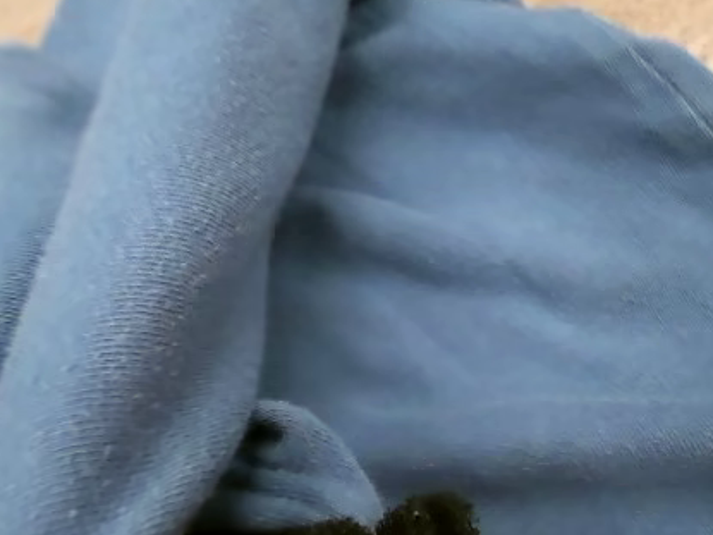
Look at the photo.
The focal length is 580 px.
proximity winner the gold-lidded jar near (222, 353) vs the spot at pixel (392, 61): not in the image
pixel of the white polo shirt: not in frame
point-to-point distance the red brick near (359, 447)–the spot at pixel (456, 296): not found
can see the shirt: yes
